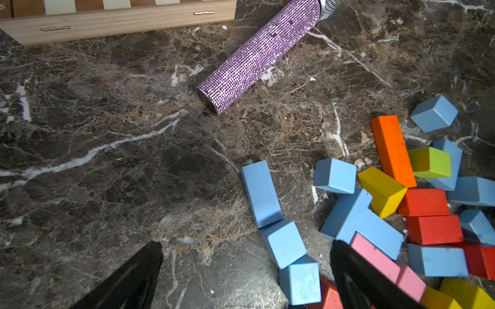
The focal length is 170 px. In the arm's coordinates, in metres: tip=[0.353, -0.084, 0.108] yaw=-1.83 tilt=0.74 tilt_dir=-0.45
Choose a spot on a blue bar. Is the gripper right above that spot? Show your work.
Blue bar: pixel (261, 192)
Going straight down, the gripper lands at: (228, 224)
Error right in the picture ~ 0.032 m
Error up in the picture ~ 0.030 m
Picture right, in the arm's axes = (cos(yaw), sin(yaw)) = (cos(-1.83), sin(-1.83)) = (-0.256, -0.967)
Picture up, in the arm's axes = (-sin(yaw), cos(yaw)) = (0.967, -0.256)
Move = error right * picture right + error up * picture up = 0.032 * (-0.256, -0.967) + 0.030 * (0.967, -0.256) = (0.021, -0.039) m
New position = tip + move = (0.353, -0.084) + (0.021, -0.039) = (0.374, -0.123) m
Length of the move = sqrt(0.021**2 + (-0.039)**2) = 0.044 m
Lined up (within 0.02 m)? 0.044 >= 0.02, so no
